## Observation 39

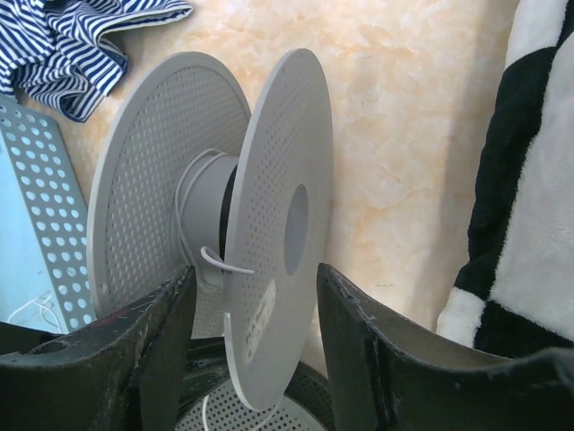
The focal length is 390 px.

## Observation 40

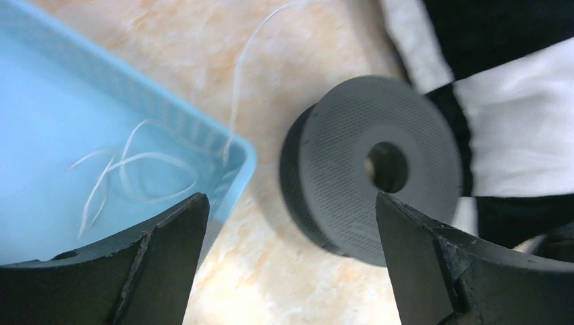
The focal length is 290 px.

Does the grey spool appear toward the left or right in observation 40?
right
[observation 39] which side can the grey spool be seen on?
left
